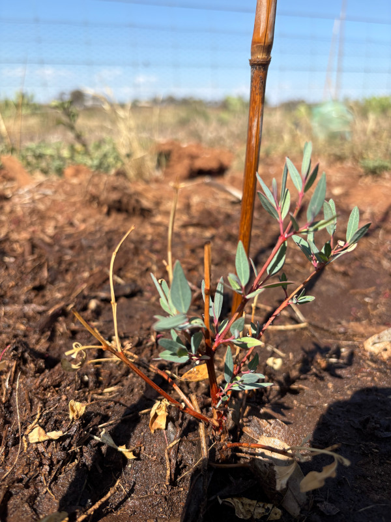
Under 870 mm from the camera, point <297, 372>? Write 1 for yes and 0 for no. 1
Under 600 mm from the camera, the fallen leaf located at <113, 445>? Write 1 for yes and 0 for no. 1
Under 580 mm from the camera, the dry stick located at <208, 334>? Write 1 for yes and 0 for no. 1
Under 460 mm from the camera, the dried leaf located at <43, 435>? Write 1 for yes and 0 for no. 1
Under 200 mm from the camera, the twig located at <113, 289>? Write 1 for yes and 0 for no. 0
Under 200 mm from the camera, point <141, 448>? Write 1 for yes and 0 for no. 0
